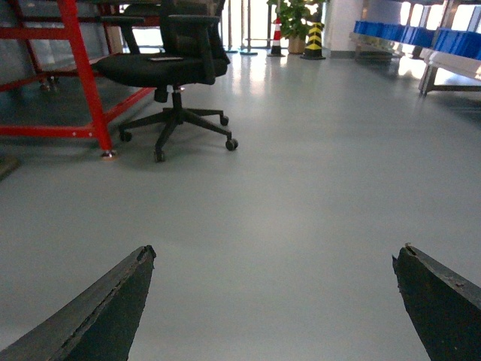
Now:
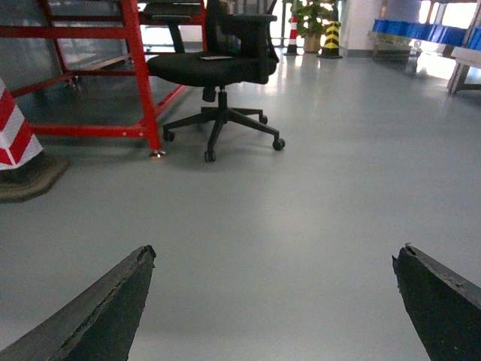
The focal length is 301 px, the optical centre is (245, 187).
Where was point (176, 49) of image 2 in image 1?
[131, 50]
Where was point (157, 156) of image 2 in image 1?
[109, 156]
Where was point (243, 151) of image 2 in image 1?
[196, 151]
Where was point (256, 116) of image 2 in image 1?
[216, 116]
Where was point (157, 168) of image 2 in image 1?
[107, 168]
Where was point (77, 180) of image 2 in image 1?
[23, 180]
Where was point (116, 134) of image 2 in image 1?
[66, 135]
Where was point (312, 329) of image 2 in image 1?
[208, 326]
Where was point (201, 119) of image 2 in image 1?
[157, 119]
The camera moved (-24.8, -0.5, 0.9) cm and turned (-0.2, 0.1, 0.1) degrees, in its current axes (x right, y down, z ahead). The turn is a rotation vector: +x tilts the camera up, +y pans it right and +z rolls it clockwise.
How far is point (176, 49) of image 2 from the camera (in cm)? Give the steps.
In image 1: (131, 50)
Lens distortion: small
Corrected for the turn = (131, 50) rotated by (0.2, -0.1, -0.1) degrees = (130, 49)
Shift in x = 130 - 176 = -46 px
Pixels from centre = 130 - 245 = -115 px
Depth = (focal length · move right - pixels from centre · move ahead) / shift = (301 · (-24.8) - (-115) · 0.9) / (-46) = (-7464.8 - (-103.5)) / (-46) = -7361.3 / (-46) = 160.0 cm
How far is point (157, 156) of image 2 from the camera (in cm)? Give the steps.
In image 1: (109, 156)
Lens distortion: small
Corrected for the turn = (109, 156) rotated by (0.2, -0.1, -0.1) degrees = (108, 155)
Shift in x = 108 - 157 = -49 px
Pixels from centre = 108 - 245 = -137 px
Depth = (focal length · move right - pixels from centre · move ahead) / shift = (301 · (-24.8) - (-137) · 0.9) / (-49) = (-7464.8 - (-123.3)) / (-49) = -7341.5 / (-49) = 149.8 cm
